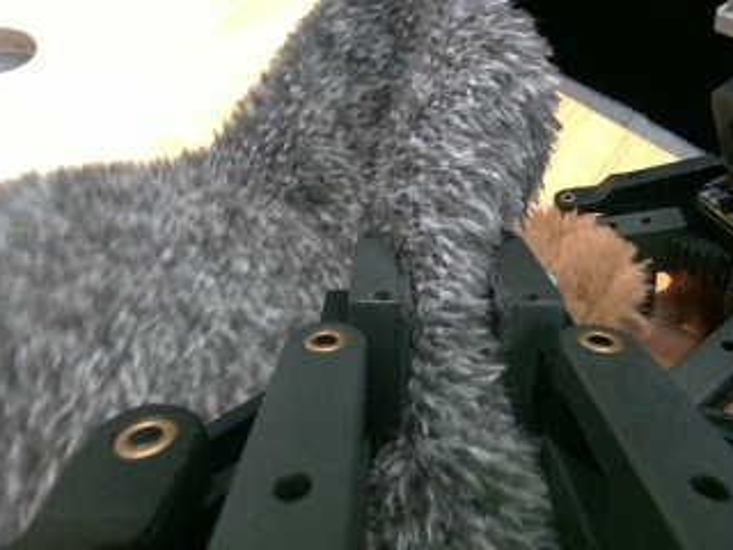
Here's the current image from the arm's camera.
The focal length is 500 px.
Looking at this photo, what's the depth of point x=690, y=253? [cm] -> Close to 14.2 centimetres.
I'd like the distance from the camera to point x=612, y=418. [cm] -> 5.8 centimetres, roughly.
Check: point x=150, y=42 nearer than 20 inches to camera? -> yes
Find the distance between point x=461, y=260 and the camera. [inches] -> I'd say 3.7 inches.
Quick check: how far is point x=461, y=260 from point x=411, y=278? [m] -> I get 0.010 metres.
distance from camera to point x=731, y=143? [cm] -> The depth is 12.1 centimetres.
